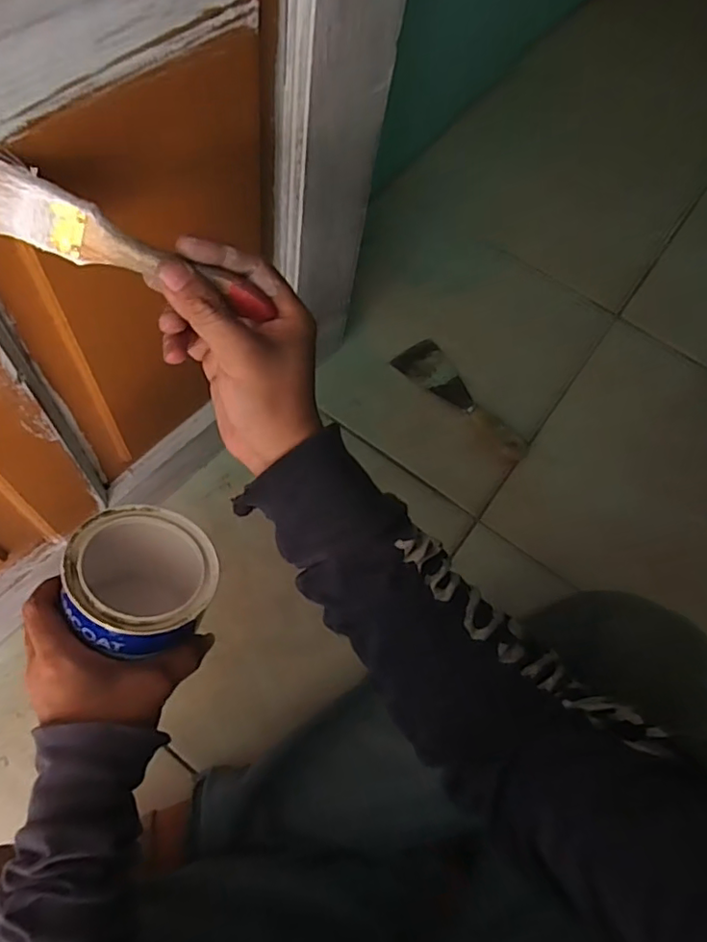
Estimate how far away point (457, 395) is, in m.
0.72
